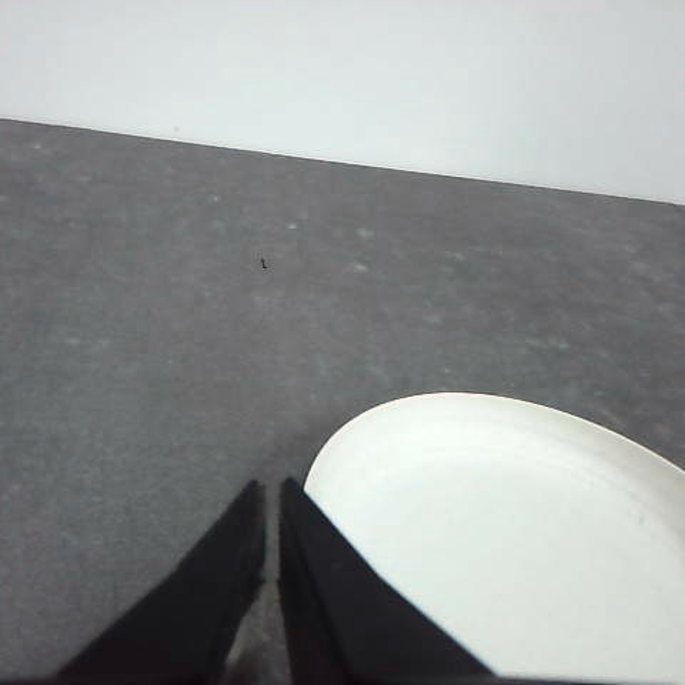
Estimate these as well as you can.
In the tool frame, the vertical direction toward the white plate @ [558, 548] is down.
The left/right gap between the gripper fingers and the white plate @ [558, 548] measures 12 centimetres right.
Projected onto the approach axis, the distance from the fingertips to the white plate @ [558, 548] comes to 13 centimetres.
